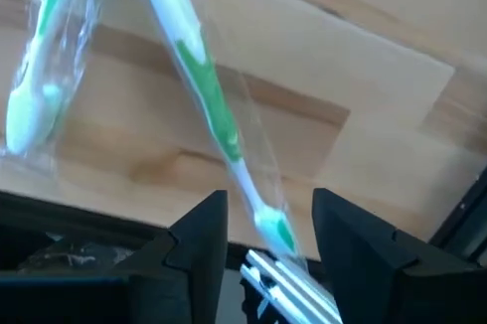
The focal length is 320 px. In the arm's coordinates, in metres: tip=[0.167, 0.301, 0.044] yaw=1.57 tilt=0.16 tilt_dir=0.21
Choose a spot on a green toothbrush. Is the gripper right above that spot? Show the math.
Green toothbrush: pixel (209, 104)
Going straight down, the gripper lands at: (264, 134)
Offset right in the picture ≈ -0.025 m
Offset up in the picture ≈ 0.018 m
Picture right, in the arm's axes = (cos(yaw), sin(yaw)) = (cos(1.57), sin(1.57)) = (0.001, 1.000)
Picture up, in the arm's axes = (-sin(yaw), cos(yaw)) = (-1.000, 0.001)
Move = offset right · picture right + offset up · picture up = -0.025 · (0.001, 1.000) + 0.018 · (-1.000, 0.001) = (-0.018, -0.025) m
Target = tip + move = (0.167, 0.301) + (-0.018, -0.025) = (0.149, 0.276) m
Distance to move = √((-0.018)² + (-0.025)²) = 0.031 m
Lined up (within 0.02 m)? 0.031 ≥ 0.02, so no
